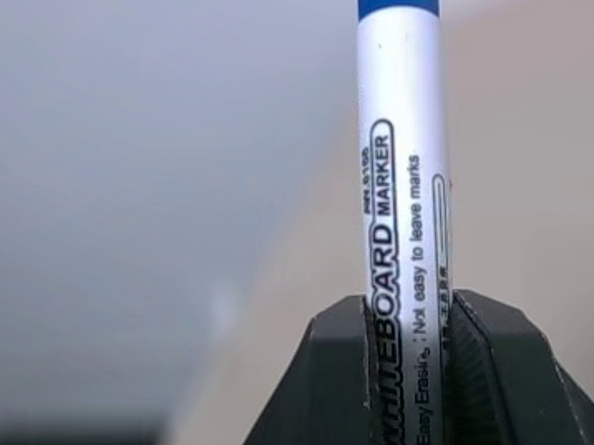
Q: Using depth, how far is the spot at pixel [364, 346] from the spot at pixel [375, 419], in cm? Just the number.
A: 0.9
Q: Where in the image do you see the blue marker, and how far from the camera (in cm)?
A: [405, 238], 9.1 cm
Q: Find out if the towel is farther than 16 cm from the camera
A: Not in frame.
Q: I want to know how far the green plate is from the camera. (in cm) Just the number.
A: Not in view.
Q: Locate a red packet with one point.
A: No red packet visible.
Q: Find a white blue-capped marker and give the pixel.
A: [405, 191]
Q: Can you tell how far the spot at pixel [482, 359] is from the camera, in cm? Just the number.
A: 7.2
